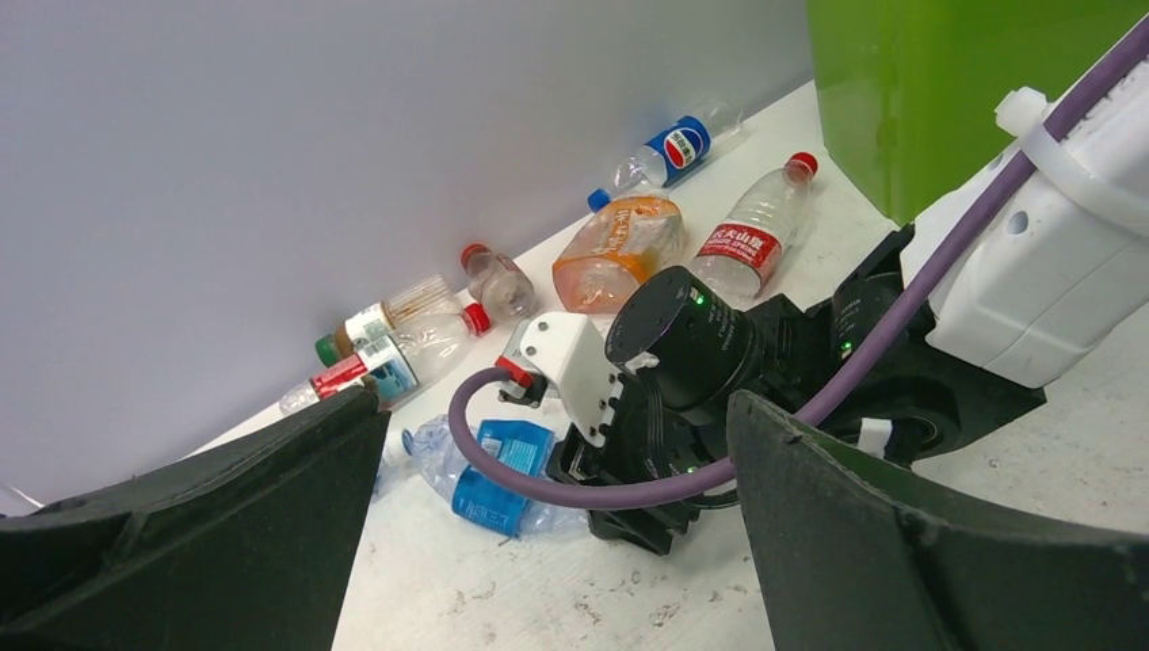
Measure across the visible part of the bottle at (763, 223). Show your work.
Actual span: about 6.3 cm
Opposite edges: (735, 204), (788, 241)
Span in pixels = sqrt((788 - 735)^2 + (241 - 204)^2) = 65 px
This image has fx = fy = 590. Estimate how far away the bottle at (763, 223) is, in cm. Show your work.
Distance from the camera = focal length * actual span / span in pixels = 590 * 6.3 / 65 = 57.2 cm
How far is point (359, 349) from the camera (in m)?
0.666
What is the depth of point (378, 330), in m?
0.665
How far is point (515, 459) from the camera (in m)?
0.470
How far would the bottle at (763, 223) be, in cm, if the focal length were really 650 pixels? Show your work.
Distance from the camera = focal length * actual span / span in pixels = 650 * 6.3 / 65 = 63.0 cm
